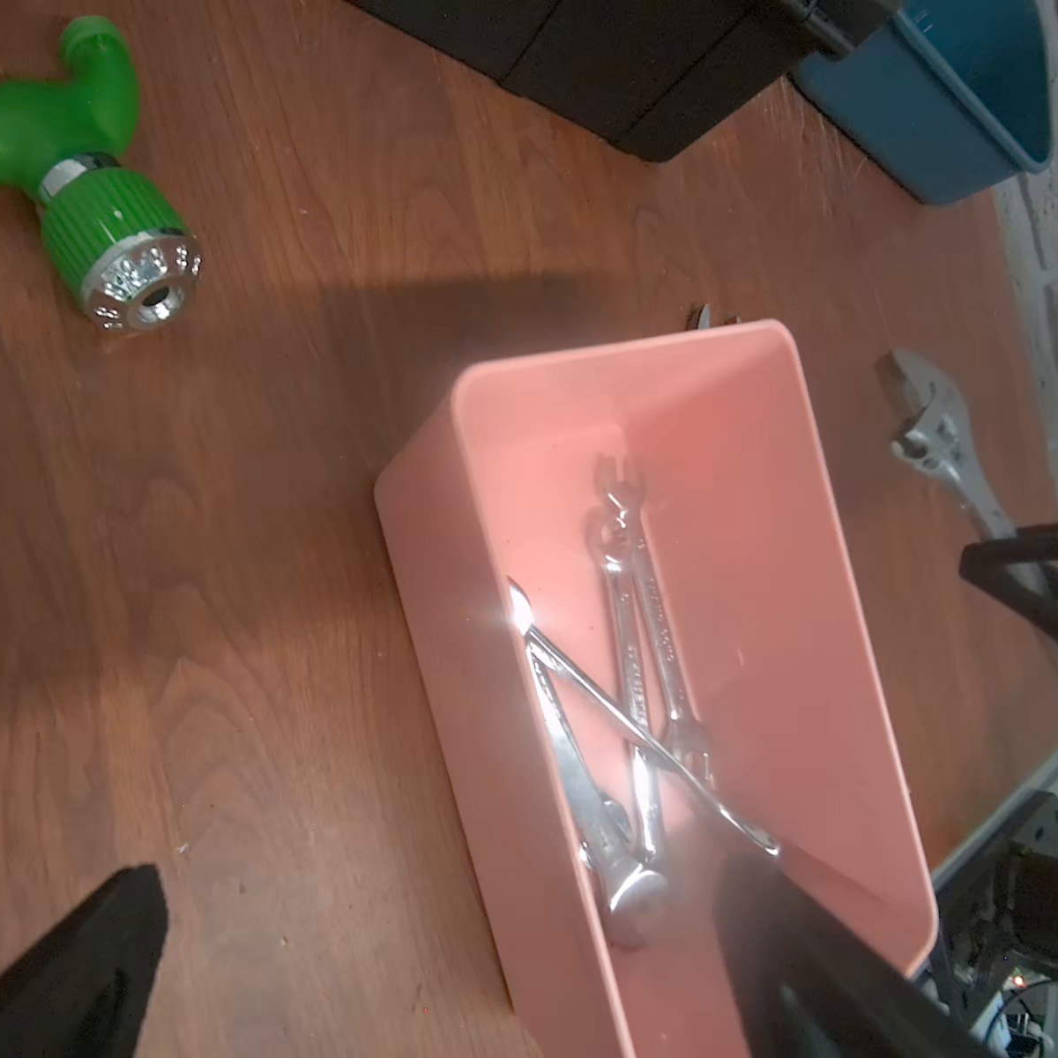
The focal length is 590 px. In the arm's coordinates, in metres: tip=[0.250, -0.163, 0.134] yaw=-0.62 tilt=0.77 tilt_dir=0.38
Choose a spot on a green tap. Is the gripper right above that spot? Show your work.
Green tap: pixel (39, 137)
Spot straight below the gripper: (281, 746)
Error right in the picture: about -0.080 m
Error up in the picture: about 0.164 m
Picture right, in the arm's axes = (cos(yaw), sin(yaw)) = (cos(-0.62), sin(-0.62)) = (0.814, -0.581)
Picture up, in the arm's axes = (-sin(yaw), cos(yaw)) = (0.581, 0.814)
Move = error right * picture right + error up * picture up = -0.080 * (0.814, -0.581) + 0.164 * (0.581, 0.814) = (0.030, 0.180) m
Goal = tip + move = (0.250, -0.163) + (0.030, 0.180) = (0.280, 0.017) m
Distance to move = sqrt(0.030^2 + 0.180^2) = 0.182 m
Lined up (within 0.02 m)? 0.182 >= 0.02, so no
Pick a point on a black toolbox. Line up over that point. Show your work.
Black toolbox: pixel (644, 68)
Spot straight below the gripper: (281, 746)
Error right in the picture: about 0.136 m
Error up in the picture: about 0.267 m
Picture right, in the arm's axes = (cos(yaw), sin(yaw)) = (cos(-0.62), sin(-0.62)) = (0.814, -0.581)
Picture up, in the arm's axes = (-sin(yaw), cos(yaw)) = (0.581, 0.814)
Move = error right * picture right + error up * picture up = 0.136 * (0.814, -0.581) + 0.267 * (0.581, 0.814) = (0.266, 0.138) m
Goal = tip + move = (0.250, -0.163) + (0.266, 0.138) = (0.516, -0.025) m
Distance to move = sqrt(0.266^2 + 0.138^2) = 0.300 m
Lined up already (within 0.02 m)? 0.300 >= 0.02, so no
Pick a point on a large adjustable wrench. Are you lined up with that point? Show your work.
Large adjustable wrench: pixel (932, 443)
Spot straight below the gripper: (281, 746)
Error right in the picture: about 0.293 m
Error up in the picture: about 0.121 m
Picture right, in the arm's axes = (cos(yaw), sin(yaw)) = (cos(-0.62), sin(-0.62)) = (0.814, -0.581)
Picture up, in the arm's axes = (-sin(yaw), cos(yaw)) = (0.581, 0.814)
Move = error right * picture right + error up * picture up = 0.293 * (0.814, -0.581) + 0.121 * (0.581, 0.814) = (0.309, -0.072) m
Goal = tip + move = (0.250, -0.163) + (0.309, -0.072) = (0.559, -0.235) m
Distance to move = sqrt(0.309^2 + (-0.072)^2) = 0.317 m
Lined up (within 0.02 m)? 0.317 >= 0.02, so no
